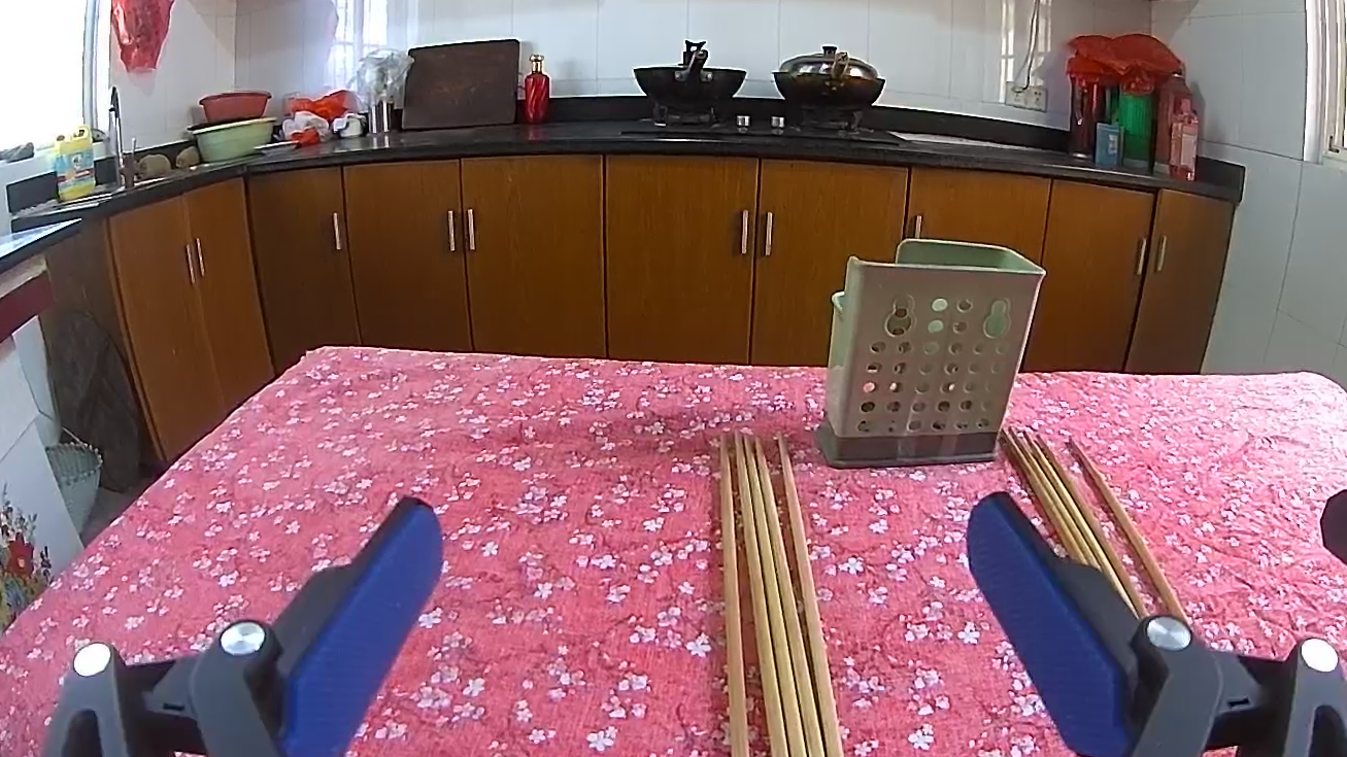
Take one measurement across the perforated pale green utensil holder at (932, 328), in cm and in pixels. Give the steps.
Actual size ≈ 15.9 cm
Edge pixels: (917, 463), (943, 241)
Apparent size = √((943 - 917)² + (463 - 241)²) = 224 px
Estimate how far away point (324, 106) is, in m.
1.940
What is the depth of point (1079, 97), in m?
1.870
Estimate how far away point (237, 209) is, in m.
1.526
